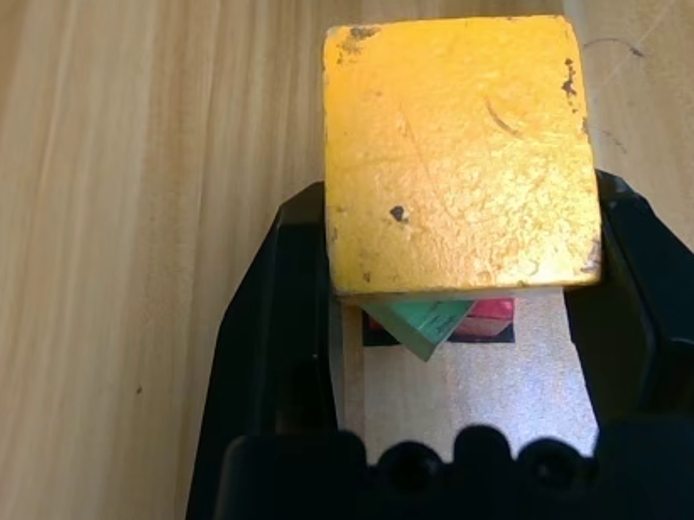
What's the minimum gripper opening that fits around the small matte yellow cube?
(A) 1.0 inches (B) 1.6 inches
(B) 1.6 inches
